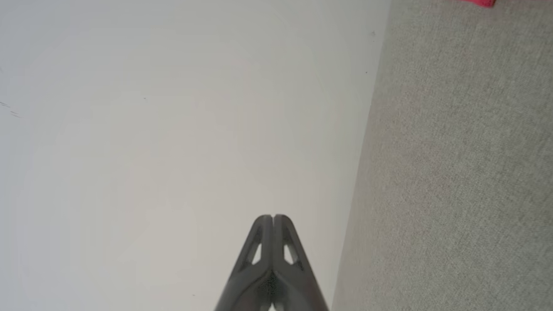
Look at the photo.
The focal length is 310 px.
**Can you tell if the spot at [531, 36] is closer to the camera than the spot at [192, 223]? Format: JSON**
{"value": true}

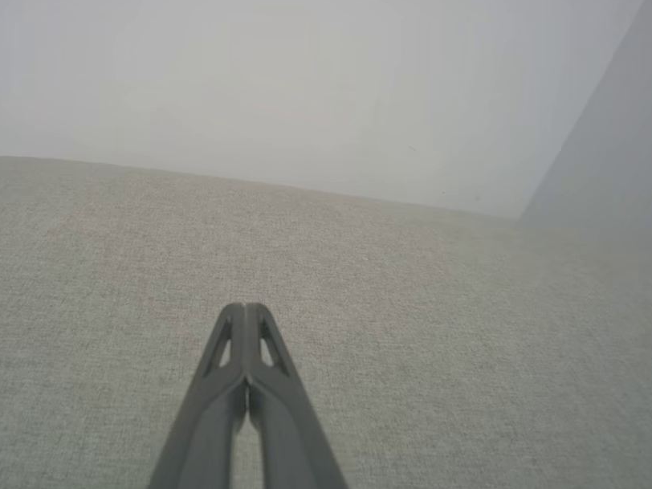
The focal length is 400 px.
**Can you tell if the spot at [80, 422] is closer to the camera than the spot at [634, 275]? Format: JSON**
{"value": true}

